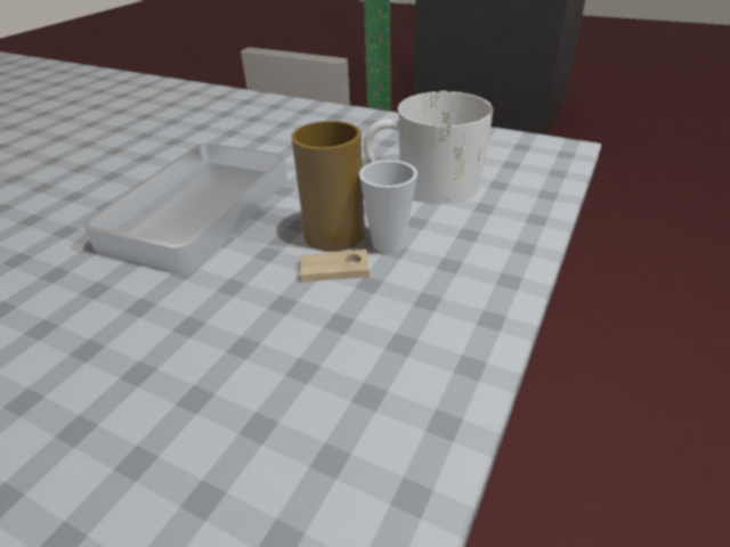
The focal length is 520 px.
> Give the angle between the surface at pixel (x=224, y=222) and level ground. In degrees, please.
89 deg.
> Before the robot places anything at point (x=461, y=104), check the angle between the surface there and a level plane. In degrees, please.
90 deg.
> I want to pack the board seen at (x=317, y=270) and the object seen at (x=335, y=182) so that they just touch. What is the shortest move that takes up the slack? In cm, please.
1.2 centimeters.
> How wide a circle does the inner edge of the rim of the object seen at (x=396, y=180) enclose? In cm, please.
4.6 centimeters.
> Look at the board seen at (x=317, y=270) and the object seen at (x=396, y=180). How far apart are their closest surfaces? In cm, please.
1.3 centimeters.
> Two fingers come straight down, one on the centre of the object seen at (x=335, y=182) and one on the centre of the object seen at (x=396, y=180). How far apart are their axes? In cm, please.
5.8 centimeters.
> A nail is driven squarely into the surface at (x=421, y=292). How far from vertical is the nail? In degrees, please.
0 deg.
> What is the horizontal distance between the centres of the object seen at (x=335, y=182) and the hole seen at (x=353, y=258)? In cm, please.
5.9 centimeters.
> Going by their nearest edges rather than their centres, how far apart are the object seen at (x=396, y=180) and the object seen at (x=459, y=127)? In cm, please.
5.9 centimeters.
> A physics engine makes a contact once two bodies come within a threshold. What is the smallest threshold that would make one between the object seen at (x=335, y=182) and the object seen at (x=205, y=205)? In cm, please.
6.9 centimeters.
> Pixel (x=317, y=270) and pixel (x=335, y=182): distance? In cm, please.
8.0 centimeters.
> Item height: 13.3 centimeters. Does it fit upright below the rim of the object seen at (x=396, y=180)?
No.
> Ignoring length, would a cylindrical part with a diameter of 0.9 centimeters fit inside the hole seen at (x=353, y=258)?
Yes.
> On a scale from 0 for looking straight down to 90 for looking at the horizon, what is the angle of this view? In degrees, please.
52 deg.
